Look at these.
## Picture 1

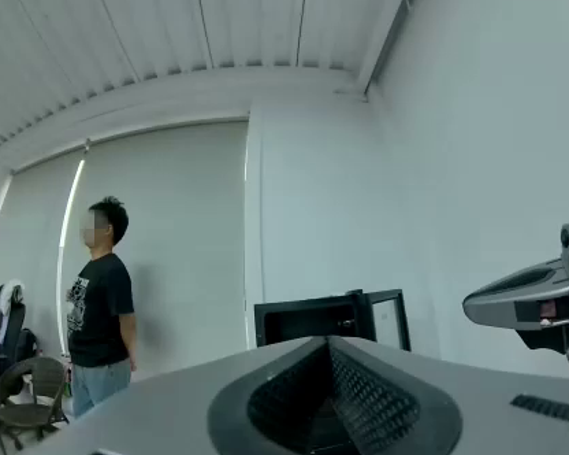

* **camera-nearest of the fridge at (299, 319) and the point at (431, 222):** The fridge at (299, 319)
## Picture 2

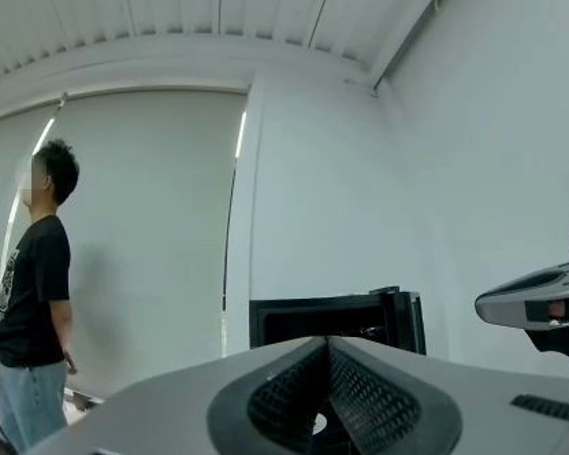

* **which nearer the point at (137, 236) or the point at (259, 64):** The point at (137, 236)
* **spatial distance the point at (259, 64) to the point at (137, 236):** 1.6 meters
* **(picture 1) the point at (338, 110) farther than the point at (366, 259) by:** 0.5 meters
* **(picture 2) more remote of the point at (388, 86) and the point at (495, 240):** The point at (388, 86)
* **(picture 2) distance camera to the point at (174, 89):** 1.5 meters
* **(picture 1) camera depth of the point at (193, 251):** 1.5 meters
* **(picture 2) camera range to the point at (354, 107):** 1.5 meters
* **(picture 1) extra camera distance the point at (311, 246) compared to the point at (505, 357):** 0.7 meters
